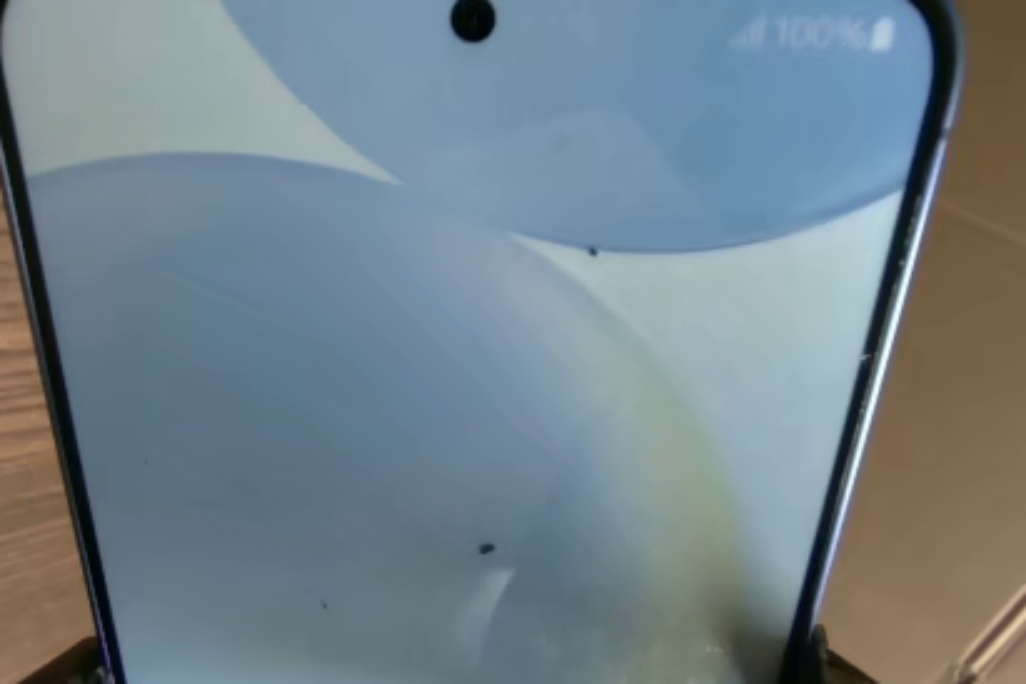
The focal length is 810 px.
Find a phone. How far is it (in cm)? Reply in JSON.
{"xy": [470, 205], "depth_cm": 6.6}
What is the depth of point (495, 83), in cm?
6.2
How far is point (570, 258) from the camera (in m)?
0.07
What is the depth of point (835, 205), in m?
0.07
